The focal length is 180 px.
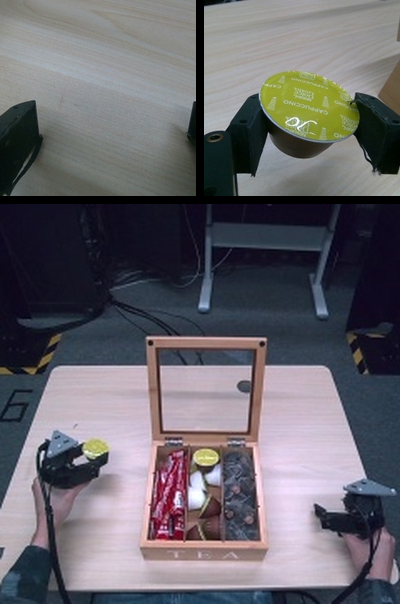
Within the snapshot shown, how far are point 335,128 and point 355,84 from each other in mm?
157

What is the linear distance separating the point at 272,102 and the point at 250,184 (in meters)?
0.096

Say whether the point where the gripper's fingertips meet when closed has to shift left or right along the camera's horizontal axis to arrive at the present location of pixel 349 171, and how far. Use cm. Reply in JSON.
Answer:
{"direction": "right", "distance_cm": 3.4}

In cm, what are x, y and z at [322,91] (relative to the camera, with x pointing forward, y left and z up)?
(8.9, -1.0, 0.3)

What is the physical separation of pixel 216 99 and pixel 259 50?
0.326ft

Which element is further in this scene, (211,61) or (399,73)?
(211,61)

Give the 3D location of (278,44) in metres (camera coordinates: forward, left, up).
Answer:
(0.266, 0.035, 0.081)

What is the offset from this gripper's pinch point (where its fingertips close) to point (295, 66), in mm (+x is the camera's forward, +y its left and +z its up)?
(122, 14, 49)

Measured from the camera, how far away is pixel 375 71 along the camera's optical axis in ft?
0.788

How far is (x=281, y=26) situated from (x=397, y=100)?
0.217 m

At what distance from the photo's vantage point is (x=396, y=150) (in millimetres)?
73

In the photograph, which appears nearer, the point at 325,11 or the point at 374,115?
the point at 374,115

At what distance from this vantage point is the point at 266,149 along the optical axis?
0.521ft

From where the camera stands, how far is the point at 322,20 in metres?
0.323

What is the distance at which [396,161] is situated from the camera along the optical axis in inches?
2.94

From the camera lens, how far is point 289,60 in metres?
0.244

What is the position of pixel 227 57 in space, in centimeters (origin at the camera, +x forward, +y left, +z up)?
(23.9, 10.3, 5.5)

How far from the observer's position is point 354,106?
3.53 inches

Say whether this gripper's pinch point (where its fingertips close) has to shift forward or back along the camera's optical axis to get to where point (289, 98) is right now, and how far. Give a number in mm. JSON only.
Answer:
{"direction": "back", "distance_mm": 33}

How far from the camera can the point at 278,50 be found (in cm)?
25.7

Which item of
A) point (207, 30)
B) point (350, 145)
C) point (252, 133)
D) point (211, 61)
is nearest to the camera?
point (252, 133)

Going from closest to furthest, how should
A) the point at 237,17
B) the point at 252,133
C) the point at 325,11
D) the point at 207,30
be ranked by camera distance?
the point at 252,133 → the point at 207,30 → the point at 237,17 → the point at 325,11

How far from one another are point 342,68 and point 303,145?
18.3cm

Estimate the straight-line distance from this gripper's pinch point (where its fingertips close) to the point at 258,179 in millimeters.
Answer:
77

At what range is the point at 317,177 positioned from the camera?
147 mm

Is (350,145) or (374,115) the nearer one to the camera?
(374,115)
